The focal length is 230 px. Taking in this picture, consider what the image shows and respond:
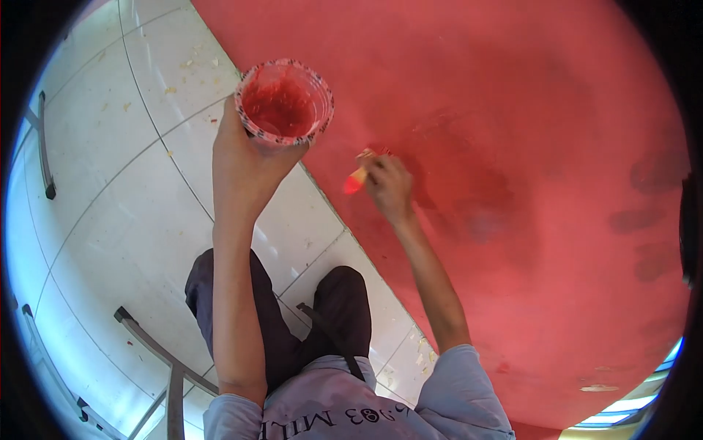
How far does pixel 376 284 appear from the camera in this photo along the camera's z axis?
84.1cm

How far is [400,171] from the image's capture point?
365 mm

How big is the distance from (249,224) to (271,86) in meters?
0.147

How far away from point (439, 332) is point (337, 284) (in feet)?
1.072

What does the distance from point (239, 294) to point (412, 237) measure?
28.5cm

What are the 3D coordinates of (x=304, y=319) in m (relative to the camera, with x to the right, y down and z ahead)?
(-0.153, 0.289, 0.676)

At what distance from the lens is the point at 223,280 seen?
0.194 meters

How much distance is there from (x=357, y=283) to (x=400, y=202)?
360 mm

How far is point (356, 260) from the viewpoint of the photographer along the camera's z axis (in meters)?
0.791

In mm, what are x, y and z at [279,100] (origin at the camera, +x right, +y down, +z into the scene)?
(-83, -147, 219)

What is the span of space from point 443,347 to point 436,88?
42.9 cm

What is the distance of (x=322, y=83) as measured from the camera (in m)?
0.191

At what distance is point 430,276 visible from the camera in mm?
355

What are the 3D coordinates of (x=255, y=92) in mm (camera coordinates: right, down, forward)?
(-97, -137, 181)

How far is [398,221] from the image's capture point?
386 mm

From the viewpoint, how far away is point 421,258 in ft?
1.211

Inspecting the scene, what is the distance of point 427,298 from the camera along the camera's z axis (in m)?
0.363

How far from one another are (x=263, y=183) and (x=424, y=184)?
1.171ft
